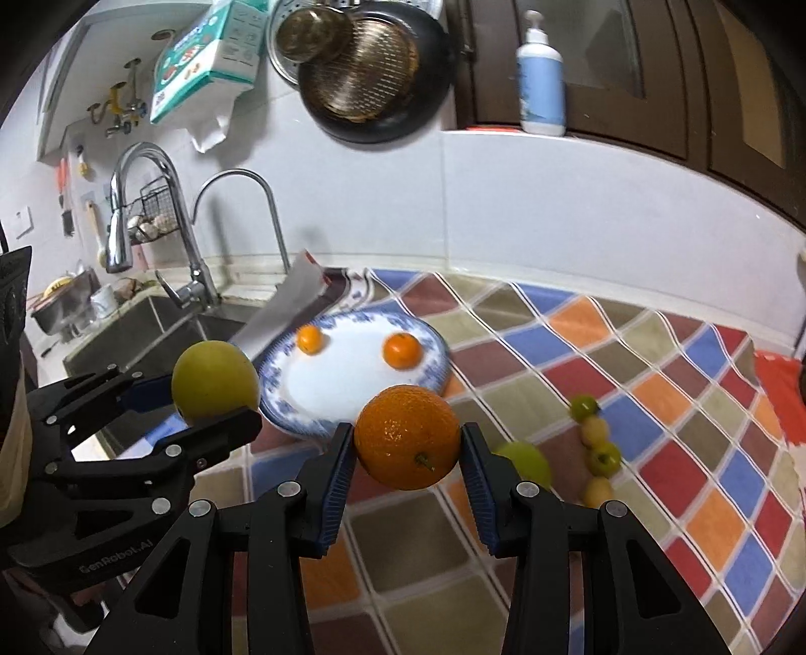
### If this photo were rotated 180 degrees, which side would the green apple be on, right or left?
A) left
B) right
A

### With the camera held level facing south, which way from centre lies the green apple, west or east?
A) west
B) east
A

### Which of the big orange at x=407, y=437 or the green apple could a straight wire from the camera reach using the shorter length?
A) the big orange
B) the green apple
A

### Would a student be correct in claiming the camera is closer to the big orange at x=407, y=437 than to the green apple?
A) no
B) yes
B

